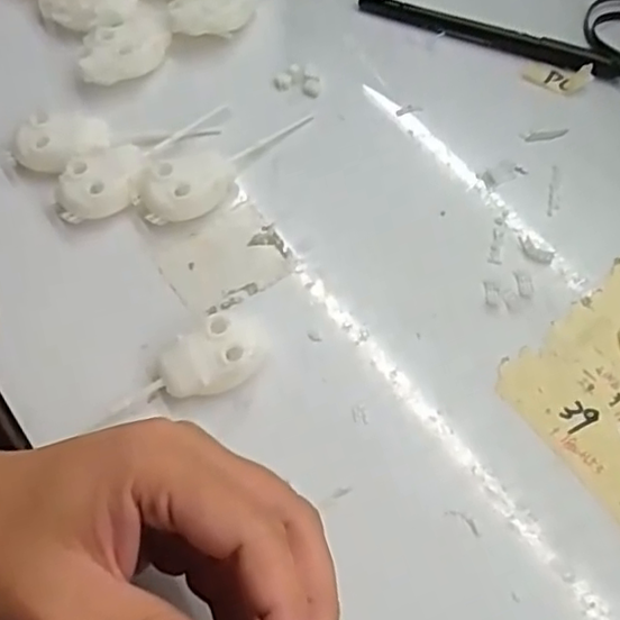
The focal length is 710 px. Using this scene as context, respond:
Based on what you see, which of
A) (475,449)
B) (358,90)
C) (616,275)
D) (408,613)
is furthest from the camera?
(358,90)

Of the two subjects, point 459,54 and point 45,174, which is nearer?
point 45,174

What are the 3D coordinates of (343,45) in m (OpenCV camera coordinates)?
(0.018, -0.142, 0.381)

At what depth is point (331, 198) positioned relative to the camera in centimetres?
34.2

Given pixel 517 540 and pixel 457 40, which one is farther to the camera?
pixel 457 40

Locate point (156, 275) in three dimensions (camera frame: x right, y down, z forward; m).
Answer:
(-0.070, -0.016, 0.323)

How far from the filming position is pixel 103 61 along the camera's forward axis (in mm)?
359

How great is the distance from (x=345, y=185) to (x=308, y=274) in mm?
53

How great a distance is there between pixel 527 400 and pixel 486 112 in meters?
0.155

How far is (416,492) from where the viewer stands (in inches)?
11.00

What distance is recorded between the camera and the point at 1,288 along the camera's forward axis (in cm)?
32.1

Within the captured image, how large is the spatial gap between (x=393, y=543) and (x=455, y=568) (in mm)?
25

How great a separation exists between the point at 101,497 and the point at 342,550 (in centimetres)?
11.2

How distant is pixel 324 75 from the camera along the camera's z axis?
37.0 cm

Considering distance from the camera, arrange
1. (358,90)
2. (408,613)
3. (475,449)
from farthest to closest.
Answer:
(358,90), (475,449), (408,613)

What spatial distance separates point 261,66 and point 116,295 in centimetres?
14.6

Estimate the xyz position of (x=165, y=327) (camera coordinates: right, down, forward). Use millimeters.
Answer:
(-64, 8, 313)

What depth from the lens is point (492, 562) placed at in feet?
0.879

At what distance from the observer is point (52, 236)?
0.331m

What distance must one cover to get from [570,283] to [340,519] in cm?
14.7

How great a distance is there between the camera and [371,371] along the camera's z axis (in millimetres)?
302

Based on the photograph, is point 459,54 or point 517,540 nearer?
point 517,540

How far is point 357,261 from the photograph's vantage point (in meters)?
0.328
